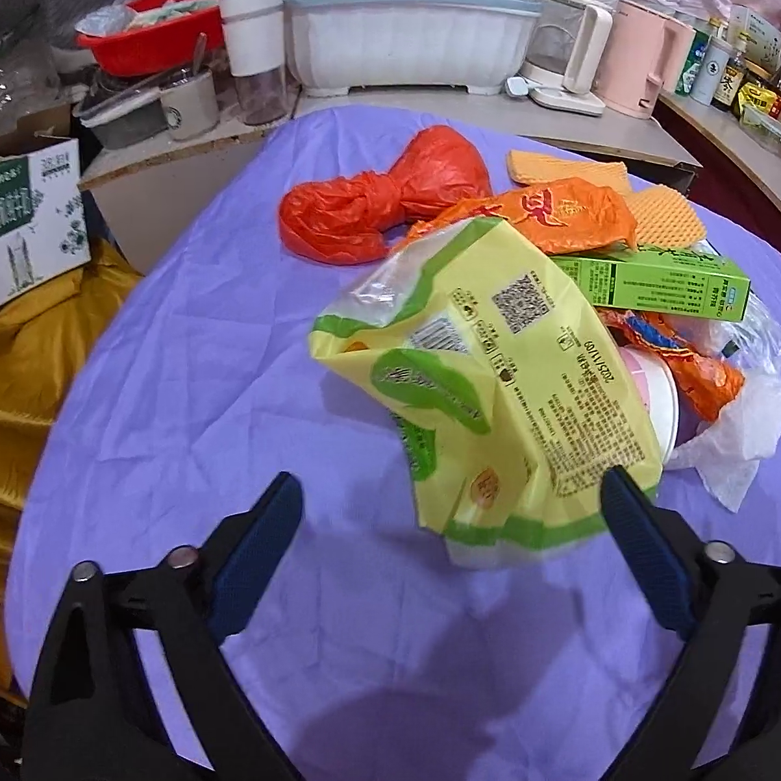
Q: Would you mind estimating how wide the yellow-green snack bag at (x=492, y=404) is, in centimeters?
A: 11 cm
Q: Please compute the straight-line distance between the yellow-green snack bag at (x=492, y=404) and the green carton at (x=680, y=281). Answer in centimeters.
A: 14 cm
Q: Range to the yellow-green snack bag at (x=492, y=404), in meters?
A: 0.14 m
